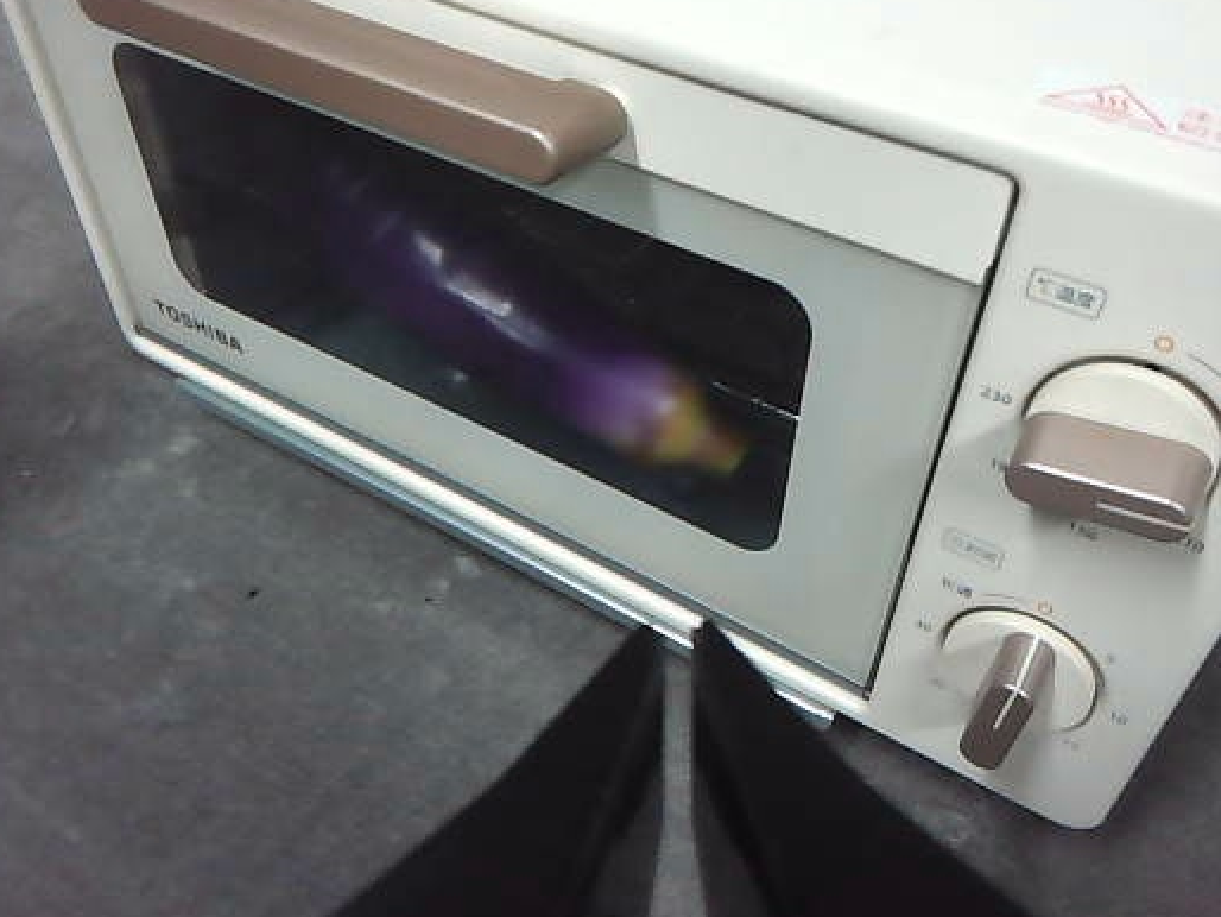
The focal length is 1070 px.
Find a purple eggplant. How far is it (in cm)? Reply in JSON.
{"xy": [450, 276], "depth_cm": 29.1}
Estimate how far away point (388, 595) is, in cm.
35.5
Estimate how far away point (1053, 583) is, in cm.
23.3
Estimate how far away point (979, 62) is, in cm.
20.7
